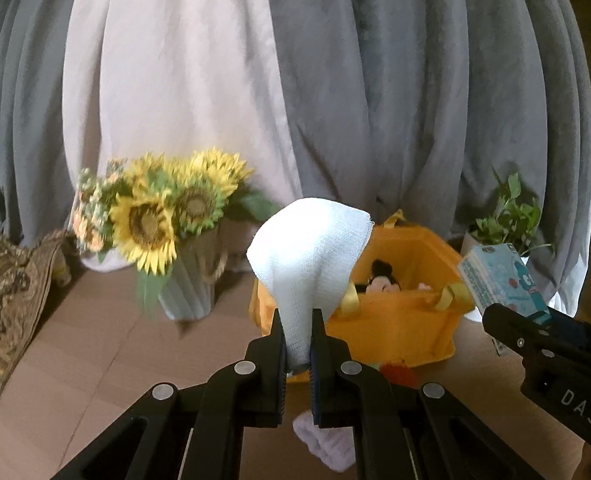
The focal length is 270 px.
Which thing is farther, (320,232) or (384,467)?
(320,232)

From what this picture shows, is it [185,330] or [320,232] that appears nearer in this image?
[320,232]

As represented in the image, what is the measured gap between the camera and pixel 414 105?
43.0 cm

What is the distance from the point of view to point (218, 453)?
1.75 inches

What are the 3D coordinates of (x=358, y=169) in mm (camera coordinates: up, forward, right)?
(124, 451, 111)

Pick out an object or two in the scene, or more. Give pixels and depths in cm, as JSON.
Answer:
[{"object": "orange fabric basket", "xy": [400, 323], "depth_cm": 29.4}, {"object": "white cloth", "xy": [309, 249], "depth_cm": 11.8}, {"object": "sunflower vase", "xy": [187, 287], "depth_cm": 37.6}, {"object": "plush toy", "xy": [381, 280], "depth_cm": 41.5}]

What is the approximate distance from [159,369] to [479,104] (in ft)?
2.37

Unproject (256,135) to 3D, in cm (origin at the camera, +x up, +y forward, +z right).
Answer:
(17.5, 42.0, -6.4)

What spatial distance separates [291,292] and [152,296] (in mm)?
242

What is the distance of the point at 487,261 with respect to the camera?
5.41 inches

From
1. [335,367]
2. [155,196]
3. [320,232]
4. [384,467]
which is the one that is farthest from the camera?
[155,196]

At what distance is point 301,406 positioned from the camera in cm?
28.4

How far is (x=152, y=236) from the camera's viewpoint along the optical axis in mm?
274

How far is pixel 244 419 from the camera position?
0.07m

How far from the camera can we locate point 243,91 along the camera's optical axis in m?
0.38

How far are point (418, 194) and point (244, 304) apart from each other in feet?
1.23

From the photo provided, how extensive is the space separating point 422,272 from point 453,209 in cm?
15.5

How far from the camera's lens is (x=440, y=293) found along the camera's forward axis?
0.864ft
